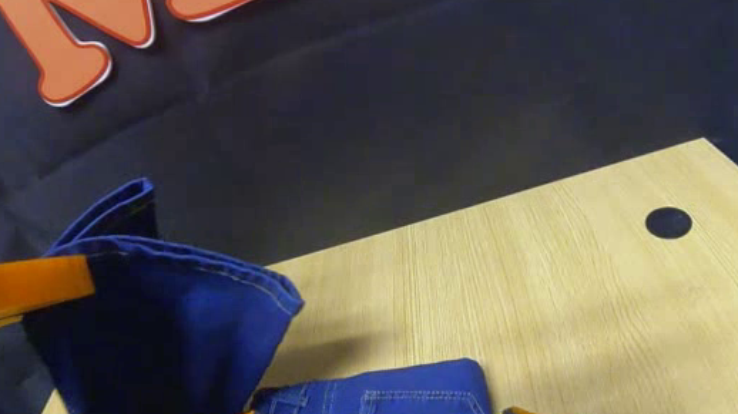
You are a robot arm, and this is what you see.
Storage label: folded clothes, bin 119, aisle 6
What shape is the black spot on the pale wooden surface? The black spot is round.
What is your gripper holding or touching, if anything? My gripper is holding part of a piece of blue denim clothing.
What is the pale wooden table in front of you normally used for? It is normally used as a flat surface for working or putting things on.
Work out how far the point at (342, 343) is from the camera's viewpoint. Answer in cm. Somewhere near 47.1 centimetres.
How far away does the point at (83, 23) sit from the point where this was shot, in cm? The depth is 36.2 centimetres.
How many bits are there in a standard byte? Eight bits
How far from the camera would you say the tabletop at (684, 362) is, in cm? 28.6 centimetres from the camera.
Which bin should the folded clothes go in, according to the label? Bin 119
